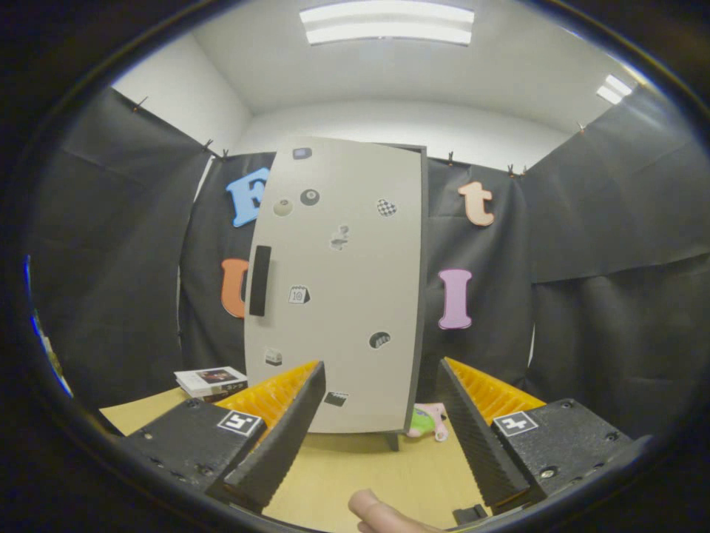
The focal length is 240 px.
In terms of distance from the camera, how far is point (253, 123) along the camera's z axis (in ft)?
5.32

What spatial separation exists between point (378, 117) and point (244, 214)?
4.123ft

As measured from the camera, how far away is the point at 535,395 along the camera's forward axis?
76.9 cm

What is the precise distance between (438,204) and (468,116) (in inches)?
46.08

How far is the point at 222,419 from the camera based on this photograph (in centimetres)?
6.6

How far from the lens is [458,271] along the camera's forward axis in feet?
3.37

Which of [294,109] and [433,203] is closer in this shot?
[433,203]

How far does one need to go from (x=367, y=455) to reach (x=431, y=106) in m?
2.39

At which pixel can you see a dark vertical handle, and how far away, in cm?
[259,280], 46.1 cm

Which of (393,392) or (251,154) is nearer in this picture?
(393,392)

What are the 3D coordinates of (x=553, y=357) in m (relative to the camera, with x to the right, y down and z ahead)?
(0.901, 0.473, 0.754)

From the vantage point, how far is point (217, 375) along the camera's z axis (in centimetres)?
69.6

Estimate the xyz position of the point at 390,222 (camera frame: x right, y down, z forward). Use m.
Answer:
(0.074, -0.109, 0.510)

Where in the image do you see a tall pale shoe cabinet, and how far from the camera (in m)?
(342, 297), 0.477 m

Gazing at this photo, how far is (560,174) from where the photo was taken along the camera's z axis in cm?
78.0

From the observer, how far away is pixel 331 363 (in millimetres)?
453

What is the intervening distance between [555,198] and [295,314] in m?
1.26

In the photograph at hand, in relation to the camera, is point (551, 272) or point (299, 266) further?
point (551, 272)

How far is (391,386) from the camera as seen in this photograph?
454 millimetres
